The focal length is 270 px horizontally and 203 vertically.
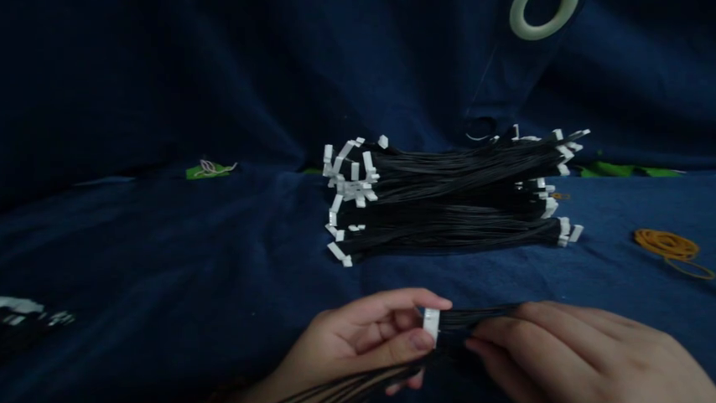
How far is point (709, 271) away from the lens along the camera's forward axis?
22.1 cm

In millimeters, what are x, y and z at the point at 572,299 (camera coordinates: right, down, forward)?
(205, 124, 218)

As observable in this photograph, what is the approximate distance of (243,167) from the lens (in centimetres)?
52.9

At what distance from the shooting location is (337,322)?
0.155 meters

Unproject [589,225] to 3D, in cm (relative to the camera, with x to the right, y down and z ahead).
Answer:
(31.6, 4.2, 31.8)

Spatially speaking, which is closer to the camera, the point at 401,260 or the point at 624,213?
the point at 401,260

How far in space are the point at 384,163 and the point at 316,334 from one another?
0.236m

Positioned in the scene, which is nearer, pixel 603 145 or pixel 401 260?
pixel 401 260

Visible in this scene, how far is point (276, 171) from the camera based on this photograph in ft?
1.669

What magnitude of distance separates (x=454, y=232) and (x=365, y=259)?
0.110 meters

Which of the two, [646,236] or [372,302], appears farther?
[646,236]

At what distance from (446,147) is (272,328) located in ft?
1.338

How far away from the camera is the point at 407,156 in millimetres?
324

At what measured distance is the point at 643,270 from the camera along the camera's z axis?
0.236 metres

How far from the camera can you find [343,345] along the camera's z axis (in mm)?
150

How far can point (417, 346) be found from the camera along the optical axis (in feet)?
0.446

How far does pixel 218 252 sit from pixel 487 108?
0.447m

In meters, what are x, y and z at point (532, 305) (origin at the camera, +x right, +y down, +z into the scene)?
(0.091, 0.072, 0.122)

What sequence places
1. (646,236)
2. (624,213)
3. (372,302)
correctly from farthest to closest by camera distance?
(624,213), (646,236), (372,302)

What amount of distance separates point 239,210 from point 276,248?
11.9cm

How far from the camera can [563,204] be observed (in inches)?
14.30

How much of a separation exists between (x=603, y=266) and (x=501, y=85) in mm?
333

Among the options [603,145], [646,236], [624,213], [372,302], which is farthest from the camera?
[603,145]
